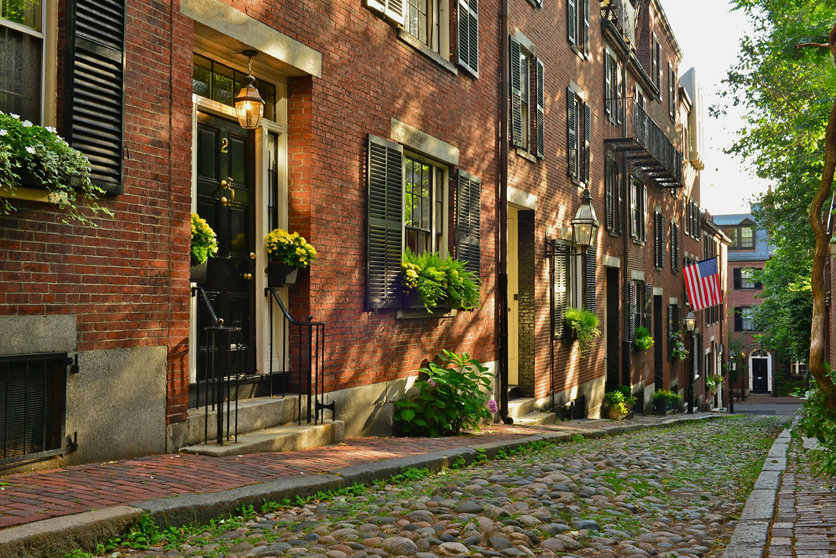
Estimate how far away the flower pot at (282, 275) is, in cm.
746.1
